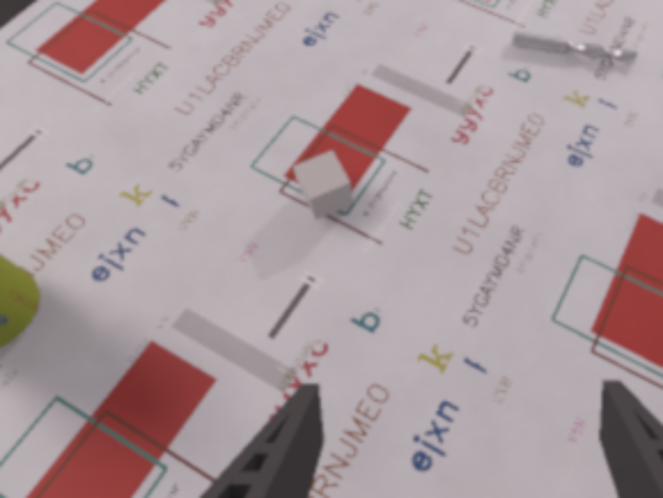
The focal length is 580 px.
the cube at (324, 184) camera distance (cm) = 36.9
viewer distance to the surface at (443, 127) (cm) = 41.0
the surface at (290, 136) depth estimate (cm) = 42.2
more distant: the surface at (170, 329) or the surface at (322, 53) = surface at (322, 53)
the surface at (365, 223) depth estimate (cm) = 38.5
